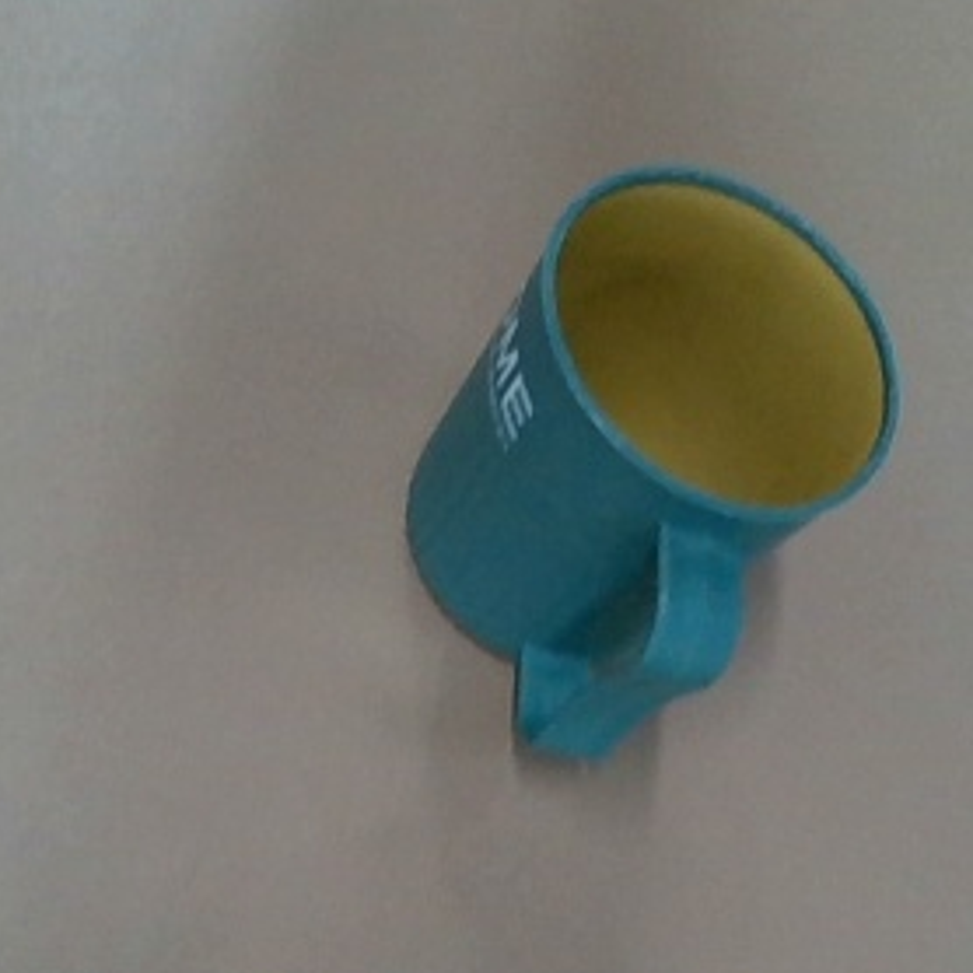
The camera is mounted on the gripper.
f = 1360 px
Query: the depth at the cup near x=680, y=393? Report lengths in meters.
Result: It's about 0.30 m away.
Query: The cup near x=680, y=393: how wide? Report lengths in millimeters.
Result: My estimate is 66 mm.
